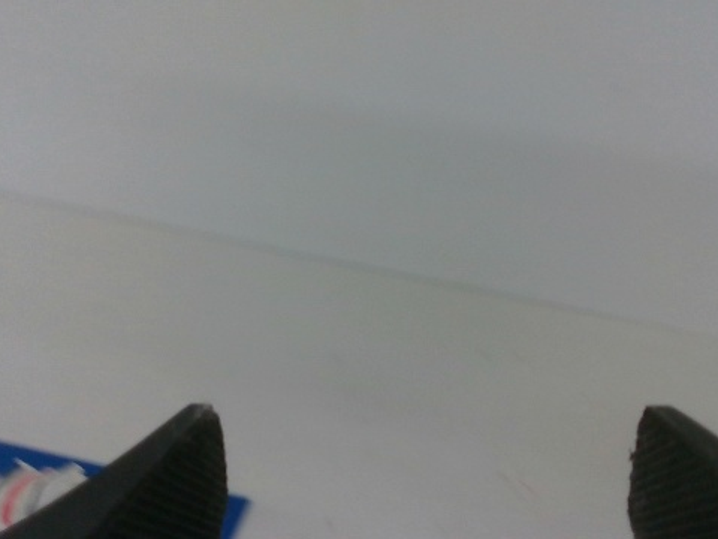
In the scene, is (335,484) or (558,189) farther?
(558,189)

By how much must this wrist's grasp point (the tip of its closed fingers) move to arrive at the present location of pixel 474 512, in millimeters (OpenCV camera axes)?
(68, 135, 344)

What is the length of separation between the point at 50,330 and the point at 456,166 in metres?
0.376

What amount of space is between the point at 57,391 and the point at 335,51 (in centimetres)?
35.0

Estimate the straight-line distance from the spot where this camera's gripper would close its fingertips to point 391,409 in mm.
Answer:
425

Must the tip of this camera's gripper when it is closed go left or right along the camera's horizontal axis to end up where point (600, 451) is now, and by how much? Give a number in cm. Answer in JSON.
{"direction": "right", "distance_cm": 17.3}

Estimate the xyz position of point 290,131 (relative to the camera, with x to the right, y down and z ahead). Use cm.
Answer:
(-6.2, -12.6, 62.1)

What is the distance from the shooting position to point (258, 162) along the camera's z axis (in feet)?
2.124

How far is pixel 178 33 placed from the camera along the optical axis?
59.7cm

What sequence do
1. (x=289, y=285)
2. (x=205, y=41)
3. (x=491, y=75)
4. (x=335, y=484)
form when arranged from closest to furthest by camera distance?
(x=335, y=484)
(x=491, y=75)
(x=205, y=41)
(x=289, y=285)

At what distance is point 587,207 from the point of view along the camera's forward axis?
592mm

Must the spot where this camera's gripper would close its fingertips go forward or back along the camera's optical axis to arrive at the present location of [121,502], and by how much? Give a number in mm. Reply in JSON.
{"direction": "back", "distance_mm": 37}

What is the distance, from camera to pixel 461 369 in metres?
0.577

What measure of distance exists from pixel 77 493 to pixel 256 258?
0.610 meters

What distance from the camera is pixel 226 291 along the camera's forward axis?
2.111 feet

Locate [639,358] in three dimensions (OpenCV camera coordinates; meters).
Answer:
(0.253, 0.080, 0.601)

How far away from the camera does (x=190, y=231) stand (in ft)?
2.342

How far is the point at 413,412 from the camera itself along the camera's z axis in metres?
0.534

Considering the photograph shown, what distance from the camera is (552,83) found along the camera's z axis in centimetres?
54.4

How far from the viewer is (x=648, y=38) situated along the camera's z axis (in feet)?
1.673

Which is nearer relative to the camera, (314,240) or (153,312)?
(153,312)

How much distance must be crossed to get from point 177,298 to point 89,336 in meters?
0.083

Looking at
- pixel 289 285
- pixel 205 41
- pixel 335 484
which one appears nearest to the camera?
pixel 335 484

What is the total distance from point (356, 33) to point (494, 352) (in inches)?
11.70

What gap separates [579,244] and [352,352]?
230 millimetres

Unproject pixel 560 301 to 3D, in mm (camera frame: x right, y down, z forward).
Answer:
(196, 31, 652)

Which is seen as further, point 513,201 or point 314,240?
point 314,240
